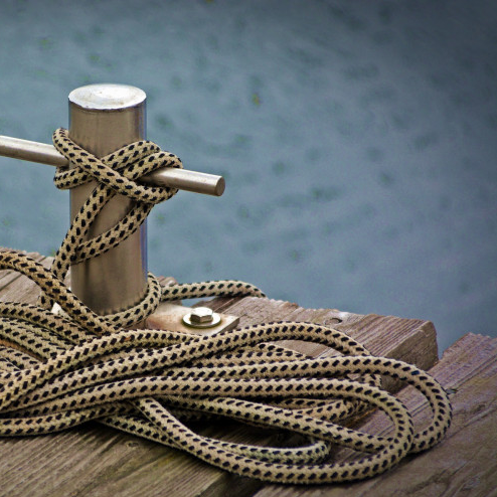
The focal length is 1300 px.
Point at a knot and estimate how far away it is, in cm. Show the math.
Location: (109, 185)
Edge pixels: (50, 306), (133, 143)
Size in the image = √((133 - 50)² + (306 - 143)²) = 183 px
Actual size ≈ 13.7 cm
Depth = focal length × actual size / size in the image = 1300 × 13.7 / 183 = 97.3 cm
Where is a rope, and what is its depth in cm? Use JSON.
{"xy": [68, 360], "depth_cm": 93.9}
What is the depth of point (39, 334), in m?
1.01
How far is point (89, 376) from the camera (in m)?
0.93
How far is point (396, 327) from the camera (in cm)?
104.9
